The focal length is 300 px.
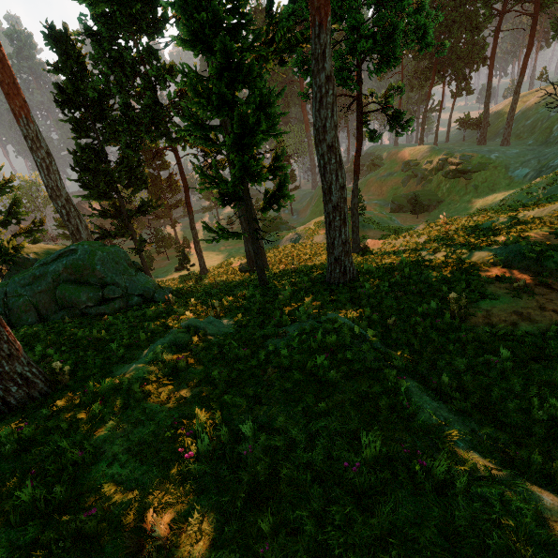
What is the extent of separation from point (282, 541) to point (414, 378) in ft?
14.0

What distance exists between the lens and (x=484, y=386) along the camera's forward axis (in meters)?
5.62

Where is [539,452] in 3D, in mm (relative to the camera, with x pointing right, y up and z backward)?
(3537, -2357, -4118)

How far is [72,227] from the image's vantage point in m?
24.5

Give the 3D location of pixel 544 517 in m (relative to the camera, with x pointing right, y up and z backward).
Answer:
(2.62, -2.36, -3.00)

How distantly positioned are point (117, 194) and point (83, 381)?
93.0 feet

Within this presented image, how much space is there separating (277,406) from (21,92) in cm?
2986

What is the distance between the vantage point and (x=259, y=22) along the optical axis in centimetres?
7082

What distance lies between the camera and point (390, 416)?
4.36m

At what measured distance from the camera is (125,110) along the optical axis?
24.5 m

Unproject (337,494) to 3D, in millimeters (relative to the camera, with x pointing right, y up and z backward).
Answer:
(598, -2227, -3105)

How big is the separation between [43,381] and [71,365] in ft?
3.84

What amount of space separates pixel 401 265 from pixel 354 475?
10998 millimetres

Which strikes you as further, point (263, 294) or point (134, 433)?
point (263, 294)

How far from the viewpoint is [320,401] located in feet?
15.1

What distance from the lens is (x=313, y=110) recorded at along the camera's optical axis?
10532mm

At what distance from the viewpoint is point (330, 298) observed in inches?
441

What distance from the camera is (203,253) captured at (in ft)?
171

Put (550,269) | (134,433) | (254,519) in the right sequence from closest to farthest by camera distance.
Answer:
(254,519) < (134,433) < (550,269)

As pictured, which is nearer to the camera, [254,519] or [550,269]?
[254,519]

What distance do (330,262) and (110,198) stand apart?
90.9 ft

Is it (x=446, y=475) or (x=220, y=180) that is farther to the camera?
(x=220, y=180)

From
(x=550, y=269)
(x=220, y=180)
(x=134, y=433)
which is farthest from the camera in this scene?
(x=220, y=180)
